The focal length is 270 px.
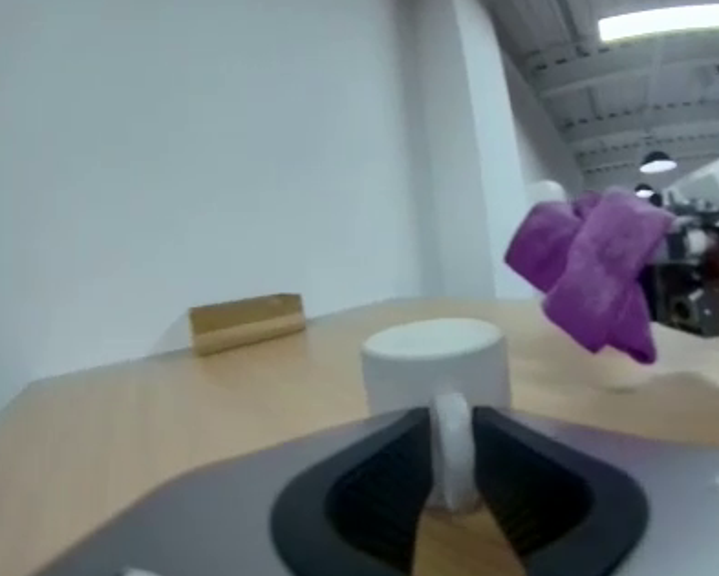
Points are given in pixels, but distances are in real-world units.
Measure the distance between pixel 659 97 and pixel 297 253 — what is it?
4.59 m

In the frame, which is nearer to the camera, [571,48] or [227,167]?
[227,167]

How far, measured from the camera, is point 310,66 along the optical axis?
75.0 centimetres

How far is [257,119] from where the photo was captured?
2.232 feet

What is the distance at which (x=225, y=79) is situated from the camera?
618mm

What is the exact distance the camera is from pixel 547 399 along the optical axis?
0.631 ft

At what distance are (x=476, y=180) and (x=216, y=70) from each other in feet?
3.02

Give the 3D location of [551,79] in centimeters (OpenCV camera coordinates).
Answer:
(190.4, -227.7, 198.7)

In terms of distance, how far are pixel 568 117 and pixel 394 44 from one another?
3.69m

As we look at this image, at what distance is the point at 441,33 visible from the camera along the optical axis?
36.75 inches

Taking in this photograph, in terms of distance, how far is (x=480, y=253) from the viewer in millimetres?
984

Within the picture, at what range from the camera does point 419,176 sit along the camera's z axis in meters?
1.06

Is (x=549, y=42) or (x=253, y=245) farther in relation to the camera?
(x=549, y=42)

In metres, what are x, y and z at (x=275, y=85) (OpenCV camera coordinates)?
(-0.272, -0.569, 0.696)

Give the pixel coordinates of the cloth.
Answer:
(590, 266)

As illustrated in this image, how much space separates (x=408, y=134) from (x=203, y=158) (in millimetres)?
770

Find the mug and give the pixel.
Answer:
[434,362]

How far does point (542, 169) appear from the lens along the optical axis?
7.587 ft

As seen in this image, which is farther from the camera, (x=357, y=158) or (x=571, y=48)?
(x=571, y=48)
